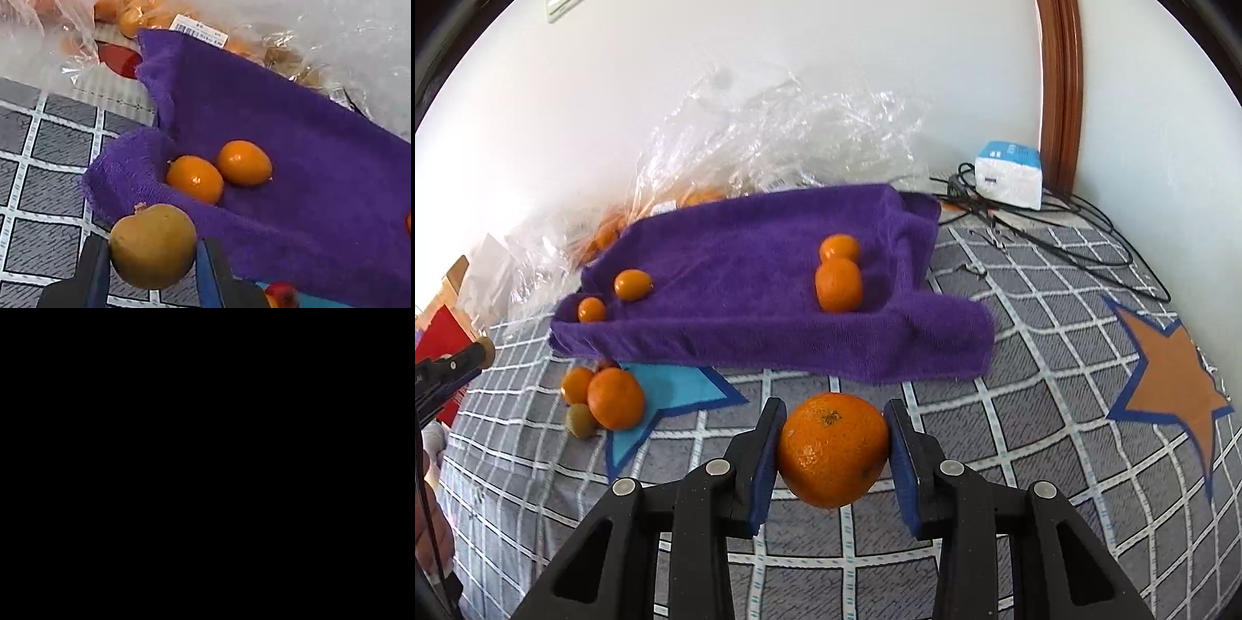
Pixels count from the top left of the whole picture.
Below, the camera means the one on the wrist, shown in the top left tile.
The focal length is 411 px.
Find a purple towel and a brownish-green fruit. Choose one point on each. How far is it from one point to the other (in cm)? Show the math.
Purple towel: pixel (305, 189), depth ≈ 31.6 cm
Brownish-green fruit: pixel (152, 246), depth ≈ 12.4 cm
Difference across the image ≈ 12.5 cm
Depth difference = 31.6 − 12.4 = 19.2 cm
Straight-line distance = √(difference across the image² + depth difference²) = √(12.5² + 19.2²) = 22.9 cm
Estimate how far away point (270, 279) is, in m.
0.234
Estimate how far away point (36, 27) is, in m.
0.296
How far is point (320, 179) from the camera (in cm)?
33.5
